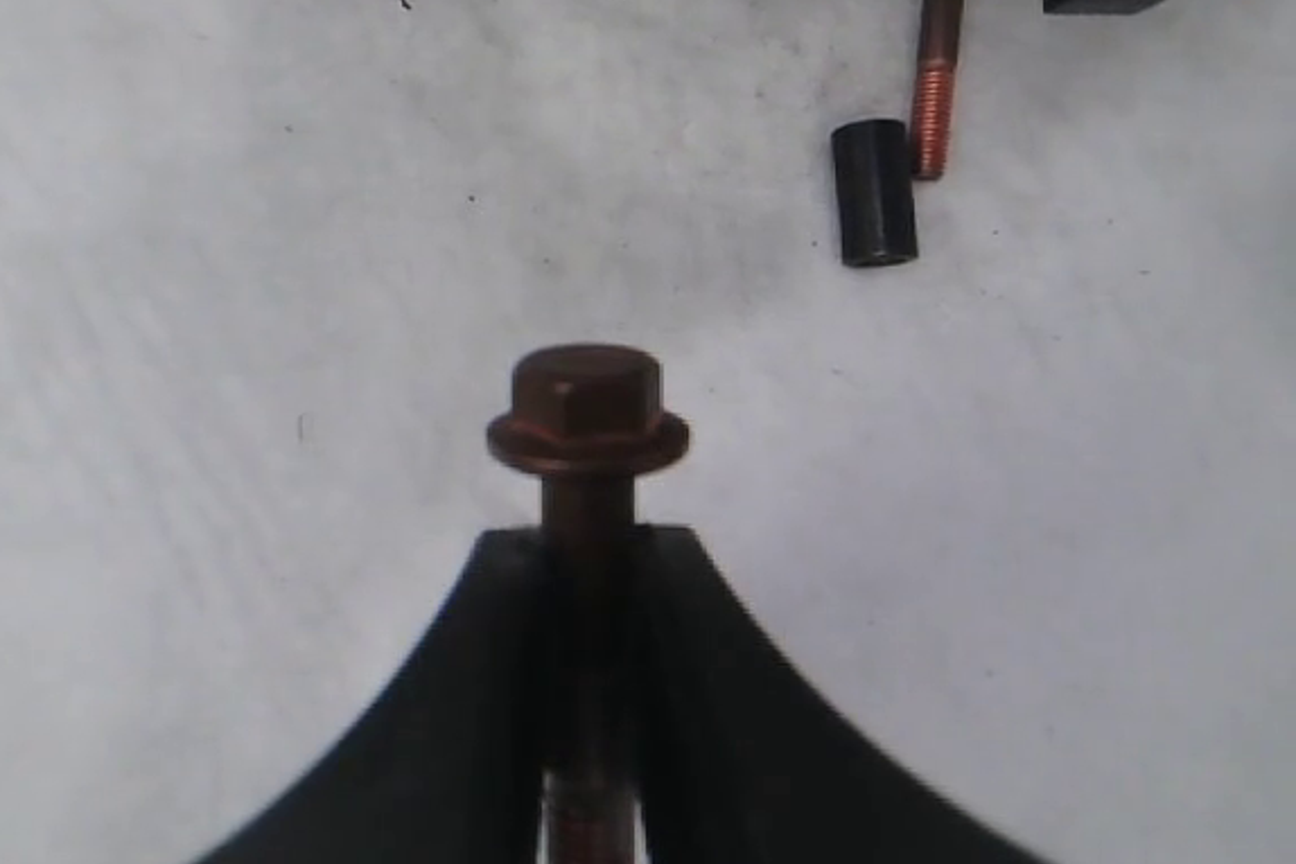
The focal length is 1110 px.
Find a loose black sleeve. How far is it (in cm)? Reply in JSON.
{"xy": [872, 192], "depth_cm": 26.4}
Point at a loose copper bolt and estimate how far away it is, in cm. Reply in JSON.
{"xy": [935, 53], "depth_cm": 27.9}
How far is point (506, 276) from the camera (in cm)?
26.5
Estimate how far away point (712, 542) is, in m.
0.262
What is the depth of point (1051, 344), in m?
0.281
